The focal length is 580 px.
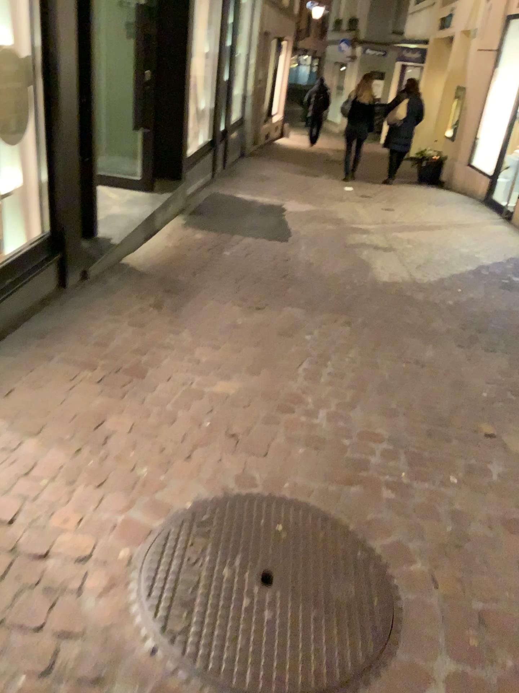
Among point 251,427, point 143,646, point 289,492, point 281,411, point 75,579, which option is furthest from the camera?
point 281,411

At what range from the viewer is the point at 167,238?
15.6 ft

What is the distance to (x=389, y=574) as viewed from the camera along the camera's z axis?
5.45ft

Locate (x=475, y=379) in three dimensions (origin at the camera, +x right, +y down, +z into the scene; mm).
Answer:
(1151, 212, 3053)

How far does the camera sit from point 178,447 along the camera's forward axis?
211cm

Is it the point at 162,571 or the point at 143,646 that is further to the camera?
the point at 162,571

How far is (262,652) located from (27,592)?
601 millimetres

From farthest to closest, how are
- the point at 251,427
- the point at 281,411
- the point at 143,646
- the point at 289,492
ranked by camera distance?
the point at 281,411
the point at 251,427
the point at 289,492
the point at 143,646

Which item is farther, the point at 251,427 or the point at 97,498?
the point at 251,427

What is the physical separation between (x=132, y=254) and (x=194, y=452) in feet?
8.04

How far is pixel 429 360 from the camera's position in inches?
127

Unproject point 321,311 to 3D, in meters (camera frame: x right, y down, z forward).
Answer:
(0.41, -0.18, 3.73)

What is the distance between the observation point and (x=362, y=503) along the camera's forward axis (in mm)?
1950

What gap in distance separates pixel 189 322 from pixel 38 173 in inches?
43.1

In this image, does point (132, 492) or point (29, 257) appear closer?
point (132, 492)

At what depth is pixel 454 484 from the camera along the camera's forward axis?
2.13 m

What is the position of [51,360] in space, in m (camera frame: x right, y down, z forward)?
(-0.93, 0.09, 2.57)

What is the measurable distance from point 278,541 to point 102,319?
1.76 m

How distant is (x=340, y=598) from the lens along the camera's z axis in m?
1.55

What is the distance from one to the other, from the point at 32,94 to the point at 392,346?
2.31m

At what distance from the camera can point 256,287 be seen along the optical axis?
156 inches

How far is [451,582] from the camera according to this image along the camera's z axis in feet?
5.47

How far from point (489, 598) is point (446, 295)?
3129 millimetres
